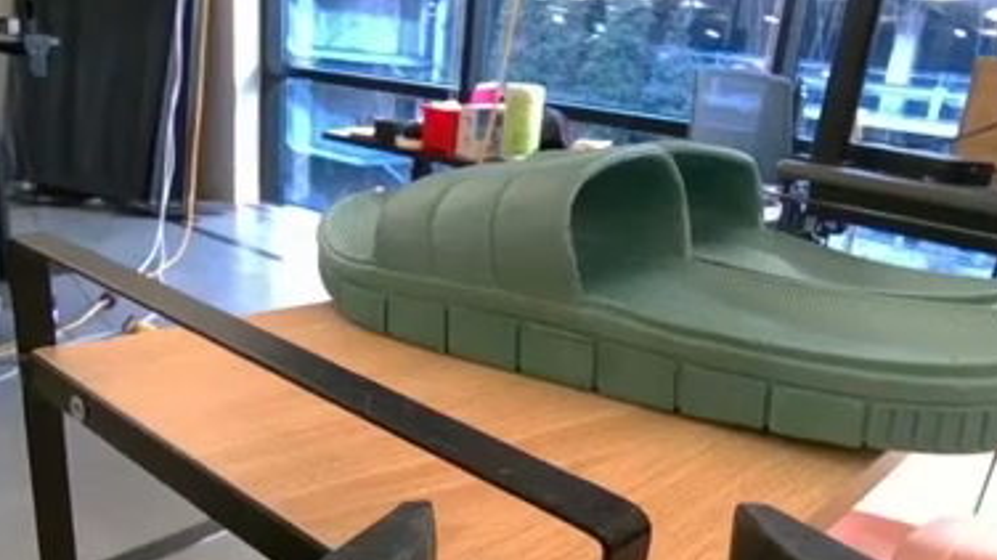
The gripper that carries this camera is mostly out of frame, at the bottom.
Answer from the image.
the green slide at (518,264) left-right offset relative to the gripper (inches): left by 0.3
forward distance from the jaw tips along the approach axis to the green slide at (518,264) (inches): 5.2
